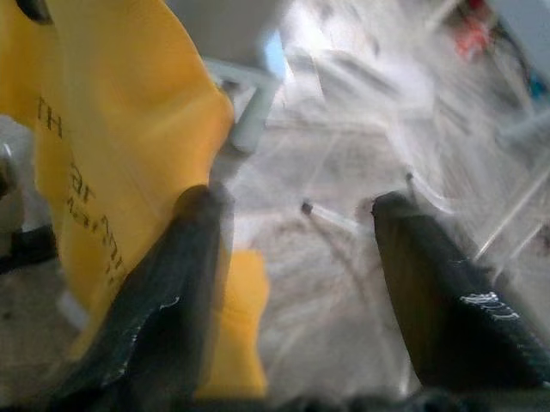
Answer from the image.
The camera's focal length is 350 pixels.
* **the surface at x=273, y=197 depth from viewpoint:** 96.0 cm
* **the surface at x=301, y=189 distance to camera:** 100.7 cm
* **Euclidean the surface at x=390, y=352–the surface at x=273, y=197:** 50.7 cm
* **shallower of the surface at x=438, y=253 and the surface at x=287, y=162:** the surface at x=438, y=253
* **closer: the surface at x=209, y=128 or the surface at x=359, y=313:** the surface at x=209, y=128
